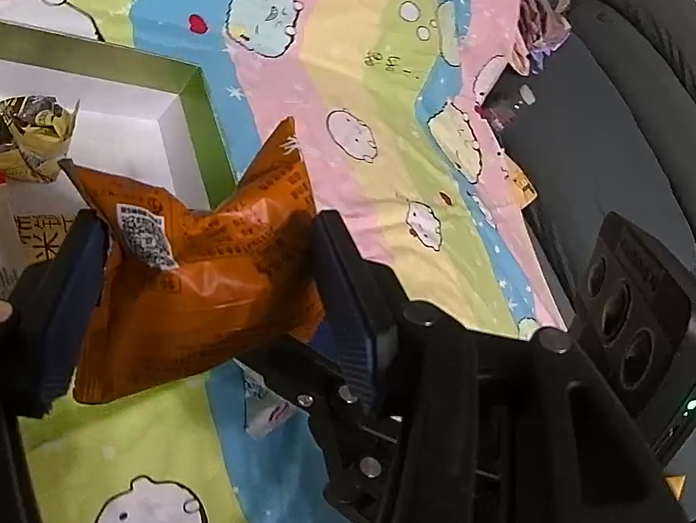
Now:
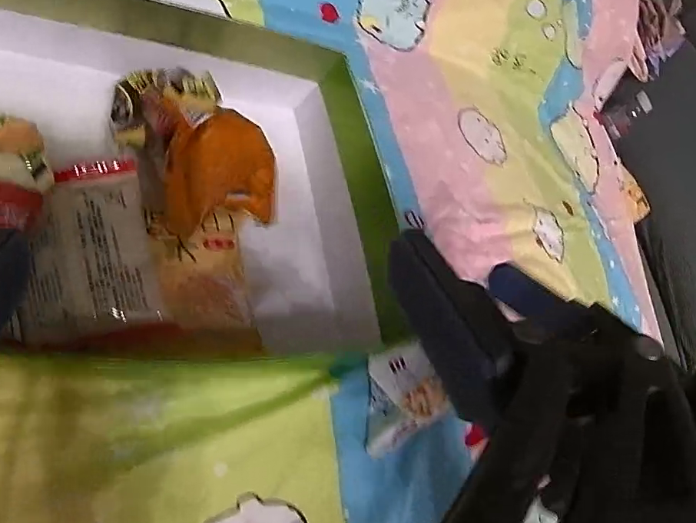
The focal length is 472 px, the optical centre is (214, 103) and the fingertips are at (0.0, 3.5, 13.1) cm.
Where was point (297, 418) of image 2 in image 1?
[174, 403]
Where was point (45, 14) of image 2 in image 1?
out of view
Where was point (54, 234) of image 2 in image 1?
out of view
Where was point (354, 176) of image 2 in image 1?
[211, 182]
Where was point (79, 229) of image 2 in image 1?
out of view
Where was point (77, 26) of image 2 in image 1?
out of view
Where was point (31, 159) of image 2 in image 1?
out of view
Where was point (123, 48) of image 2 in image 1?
out of view
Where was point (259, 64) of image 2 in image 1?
[121, 81]
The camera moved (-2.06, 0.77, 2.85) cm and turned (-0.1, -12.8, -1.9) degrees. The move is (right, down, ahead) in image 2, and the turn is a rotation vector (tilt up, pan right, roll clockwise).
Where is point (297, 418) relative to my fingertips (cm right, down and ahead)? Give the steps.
Match in image 1: (174, 403)
Lens distortion: too large to triangulate
Depth ≈ 21.6 cm
Right of the camera ≈ 4.6 cm
Down from the camera ≈ 17.4 cm
From the fingertips = (right, down, depth) − fingertips = (4.6, 17.4, 21.6) − (0.0, 3.5, 13.1) = (4.6, 13.9, 8.5) cm
Is that point where the fingertips would close? no
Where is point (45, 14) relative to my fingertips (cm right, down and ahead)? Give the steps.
Match in image 1: out of view, so can't triangulate
Depth ≈ 26.7 cm
Right of the camera ≈ -10.1 cm
Down from the camera ≈ -5.4 cm
From the fingertips = (right, down, depth) − fingertips = (-10.1, -5.4, 26.7) − (0.0, 3.5, 13.1) = (-10.1, -8.9, 13.6) cm
Is that point where the fingertips would close? no
